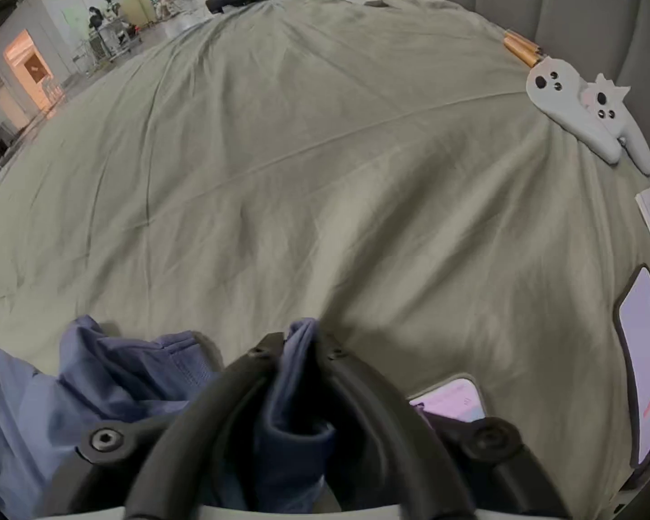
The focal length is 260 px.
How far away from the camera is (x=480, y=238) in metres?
0.130

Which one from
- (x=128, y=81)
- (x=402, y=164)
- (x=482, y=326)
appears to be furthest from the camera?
(x=128, y=81)

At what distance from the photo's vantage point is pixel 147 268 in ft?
0.479

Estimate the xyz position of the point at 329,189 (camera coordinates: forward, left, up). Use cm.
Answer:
(15.3, -0.3, 4.3)

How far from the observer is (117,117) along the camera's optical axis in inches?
10.06

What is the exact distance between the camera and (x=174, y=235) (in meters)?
0.154

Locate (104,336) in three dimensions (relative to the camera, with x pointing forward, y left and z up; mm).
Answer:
(121, 140, -56)

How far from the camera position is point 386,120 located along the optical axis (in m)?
0.174

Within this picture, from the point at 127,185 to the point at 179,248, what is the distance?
0.365 ft

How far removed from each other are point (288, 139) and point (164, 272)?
130 millimetres

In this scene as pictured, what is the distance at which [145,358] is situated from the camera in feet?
0.371

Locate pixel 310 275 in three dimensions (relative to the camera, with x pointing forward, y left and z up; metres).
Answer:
(0.133, 0.008, -0.008)

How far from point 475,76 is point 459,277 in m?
0.228

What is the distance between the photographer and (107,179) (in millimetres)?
193

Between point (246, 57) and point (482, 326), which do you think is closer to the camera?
point (482, 326)

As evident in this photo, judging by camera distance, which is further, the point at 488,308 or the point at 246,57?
the point at 246,57

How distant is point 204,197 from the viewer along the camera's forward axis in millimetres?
163

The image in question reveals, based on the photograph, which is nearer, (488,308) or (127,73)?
(488,308)

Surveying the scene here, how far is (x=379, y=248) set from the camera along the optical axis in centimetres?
13.5

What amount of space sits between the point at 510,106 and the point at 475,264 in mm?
179

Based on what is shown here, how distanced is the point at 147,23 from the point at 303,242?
25.300ft

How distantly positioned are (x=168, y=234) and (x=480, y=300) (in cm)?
19.6

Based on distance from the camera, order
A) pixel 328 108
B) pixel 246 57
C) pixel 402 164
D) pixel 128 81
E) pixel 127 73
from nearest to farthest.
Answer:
pixel 402 164, pixel 328 108, pixel 246 57, pixel 128 81, pixel 127 73
